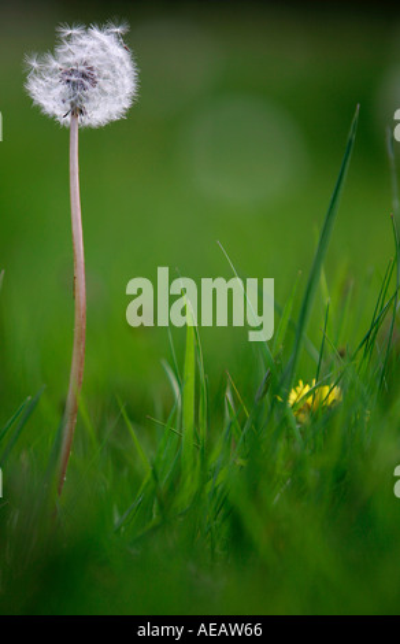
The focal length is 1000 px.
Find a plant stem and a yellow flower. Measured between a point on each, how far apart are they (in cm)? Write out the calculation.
Plant stem: pixel (80, 307), depth ≈ 42.6 cm
Yellow flower: pixel (313, 399), depth ≈ 45.7 cm
Offset across the image ≈ 11.1 cm
Depth offset = 45.7 - 42.6 = 3.1 cm
Straight-line distance = √(offset across the image² + depth offset²) = √(11.1² + 3.1²) = 11.5 cm
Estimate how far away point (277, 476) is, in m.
0.436
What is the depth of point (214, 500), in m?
0.436
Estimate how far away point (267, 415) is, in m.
0.442
